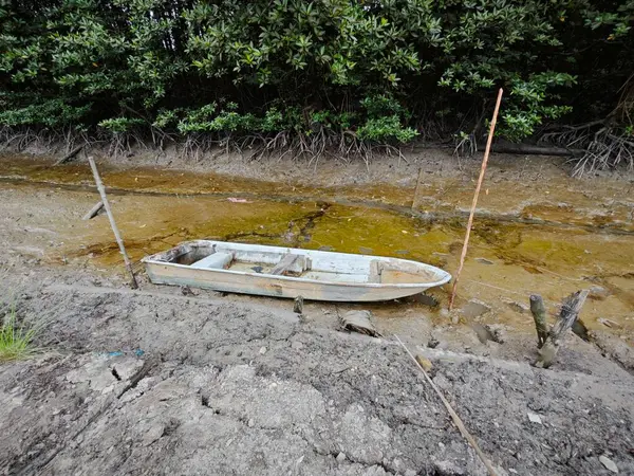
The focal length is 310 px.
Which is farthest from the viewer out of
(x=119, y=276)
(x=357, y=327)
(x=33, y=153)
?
(x=33, y=153)

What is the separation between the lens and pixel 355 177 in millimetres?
8797

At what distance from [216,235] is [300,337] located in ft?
11.6

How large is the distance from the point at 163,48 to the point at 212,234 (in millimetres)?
5881

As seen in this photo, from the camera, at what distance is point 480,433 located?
88.4 inches

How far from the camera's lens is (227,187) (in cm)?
864

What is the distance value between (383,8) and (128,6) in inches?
252

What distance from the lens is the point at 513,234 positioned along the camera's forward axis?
594 cm

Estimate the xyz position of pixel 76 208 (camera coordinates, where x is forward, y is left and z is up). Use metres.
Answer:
(6.97, 5.36, 0.65)

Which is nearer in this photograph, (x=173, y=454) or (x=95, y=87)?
(x=173, y=454)

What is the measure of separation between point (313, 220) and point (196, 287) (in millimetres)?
3020

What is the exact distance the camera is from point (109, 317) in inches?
137

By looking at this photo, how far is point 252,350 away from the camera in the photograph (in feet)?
9.80

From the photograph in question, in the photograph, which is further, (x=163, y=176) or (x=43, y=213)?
(x=163, y=176)

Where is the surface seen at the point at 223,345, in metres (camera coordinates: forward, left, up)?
(3.10, 0.93, -1.06)

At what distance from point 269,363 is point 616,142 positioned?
31.8 feet

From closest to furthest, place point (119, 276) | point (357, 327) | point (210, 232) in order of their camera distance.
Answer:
1. point (357, 327)
2. point (119, 276)
3. point (210, 232)

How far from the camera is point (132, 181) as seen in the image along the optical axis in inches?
357

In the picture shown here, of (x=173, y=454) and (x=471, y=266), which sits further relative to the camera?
(x=471, y=266)

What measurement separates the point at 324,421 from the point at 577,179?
29.0ft

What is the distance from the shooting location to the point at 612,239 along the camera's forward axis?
5.66m

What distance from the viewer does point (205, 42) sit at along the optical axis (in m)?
6.57

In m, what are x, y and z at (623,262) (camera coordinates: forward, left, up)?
(4.99, -4.90, -0.40)
